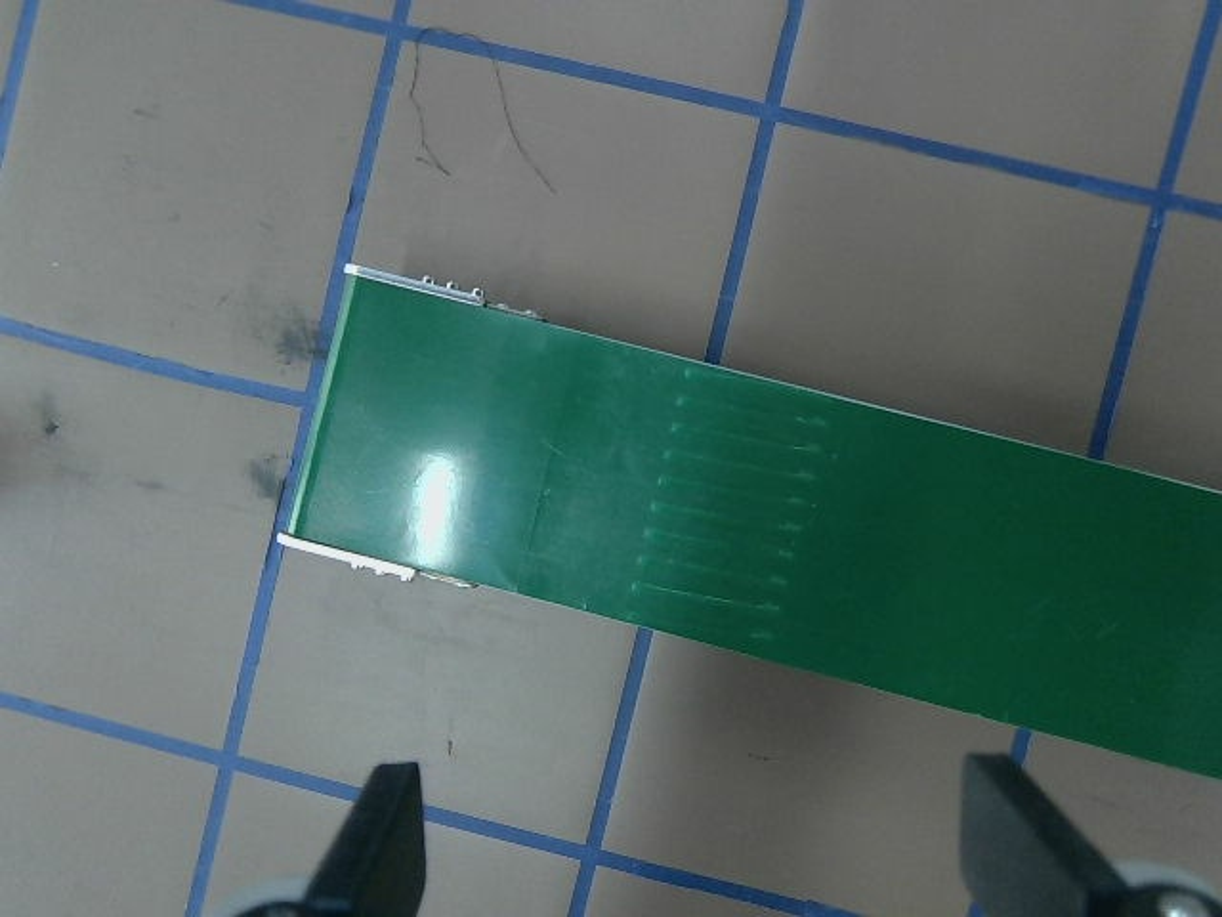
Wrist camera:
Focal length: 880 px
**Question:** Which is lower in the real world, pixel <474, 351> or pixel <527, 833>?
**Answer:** pixel <527, 833>

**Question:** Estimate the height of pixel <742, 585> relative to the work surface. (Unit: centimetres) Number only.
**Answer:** 7.4

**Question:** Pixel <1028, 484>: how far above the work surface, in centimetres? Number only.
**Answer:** 7.4

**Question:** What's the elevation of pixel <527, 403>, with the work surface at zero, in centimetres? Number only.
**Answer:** 7.2

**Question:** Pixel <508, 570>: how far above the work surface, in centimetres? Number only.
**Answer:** 7.2

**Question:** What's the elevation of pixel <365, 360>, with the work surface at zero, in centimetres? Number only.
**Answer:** 7.1

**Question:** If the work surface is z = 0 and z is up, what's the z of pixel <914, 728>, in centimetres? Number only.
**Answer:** 0.0

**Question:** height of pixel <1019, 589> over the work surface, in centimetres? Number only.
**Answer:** 7.4

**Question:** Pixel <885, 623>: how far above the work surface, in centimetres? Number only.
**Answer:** 7.5

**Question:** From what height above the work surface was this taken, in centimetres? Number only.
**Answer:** 55.6

